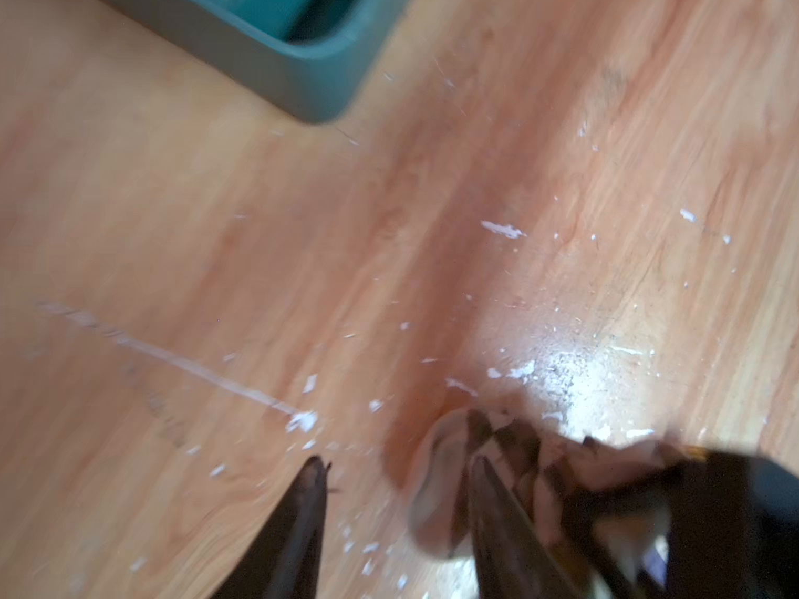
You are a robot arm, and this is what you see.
| the green divided tray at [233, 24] forward offset from the jaw tips along the approach axis (m) | 0.128 |
| left or right from the gripper to the green divided tray | left |
